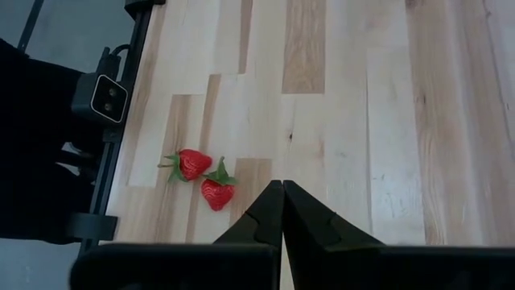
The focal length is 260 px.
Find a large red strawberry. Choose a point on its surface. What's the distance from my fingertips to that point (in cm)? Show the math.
Where the fingertips would meet: at (283, 191), depth ~ 10.9 cm
Large red strawberry: at (191, 162), depth ~ 25.6 cm
Ahead = object depth - fingertip depth = 25.6 - 10.9 = 14.7 cm
Right of the fingertips ~ -7.5 cm
Down from the fingertips ~ -0.3 cm
Distance = sqrt(ahead**2 + right**2 + down**2) = sqrt(14.7**2 + (-7.5)**2 + (-0.3)**2) = 16.5 cm
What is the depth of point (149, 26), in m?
0.35
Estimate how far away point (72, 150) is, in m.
0.32
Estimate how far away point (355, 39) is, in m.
0.29
